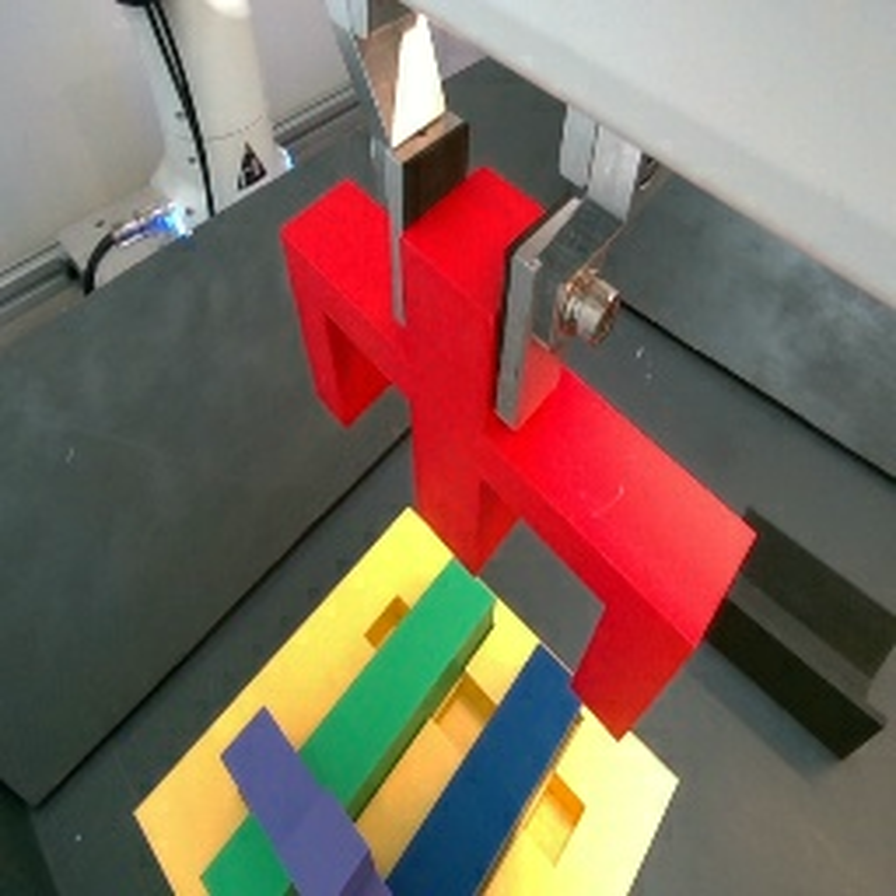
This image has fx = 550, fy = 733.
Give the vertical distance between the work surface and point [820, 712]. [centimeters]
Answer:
2.3 cm.
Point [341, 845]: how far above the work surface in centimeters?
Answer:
12.8 cm.
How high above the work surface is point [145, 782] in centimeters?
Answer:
0.0 cm.
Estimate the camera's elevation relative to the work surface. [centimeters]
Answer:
39.9 cm.
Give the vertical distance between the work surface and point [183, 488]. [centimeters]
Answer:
6.8 cm.
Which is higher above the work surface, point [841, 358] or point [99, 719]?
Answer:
Point [841, 358].
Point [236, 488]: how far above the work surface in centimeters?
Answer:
5.1 cm.
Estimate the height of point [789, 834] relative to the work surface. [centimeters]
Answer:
0.0 cm.
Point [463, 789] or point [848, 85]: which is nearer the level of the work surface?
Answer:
Point [463, 789].
